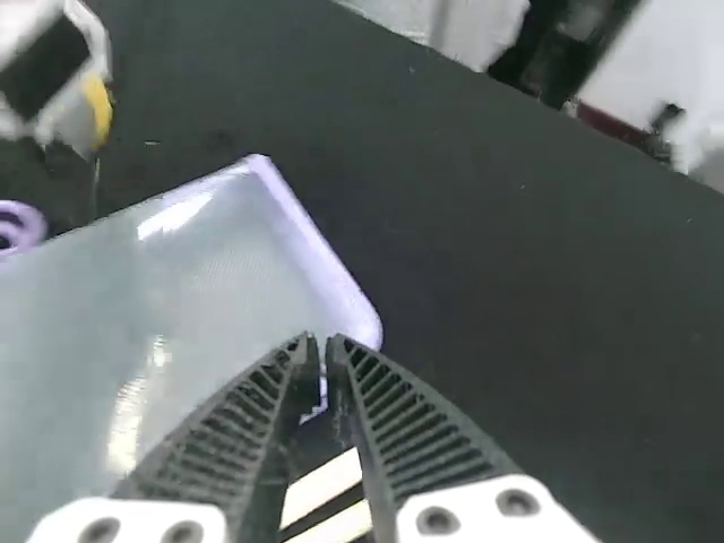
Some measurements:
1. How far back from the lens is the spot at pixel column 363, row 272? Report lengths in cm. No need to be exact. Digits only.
29
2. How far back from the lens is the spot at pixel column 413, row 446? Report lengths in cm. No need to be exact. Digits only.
9
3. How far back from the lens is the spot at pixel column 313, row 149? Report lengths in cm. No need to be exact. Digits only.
33
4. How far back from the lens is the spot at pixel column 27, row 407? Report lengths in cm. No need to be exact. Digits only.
22
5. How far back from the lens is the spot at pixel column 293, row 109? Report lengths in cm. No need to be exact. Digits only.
35
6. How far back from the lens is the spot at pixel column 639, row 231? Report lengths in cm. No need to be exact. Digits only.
36
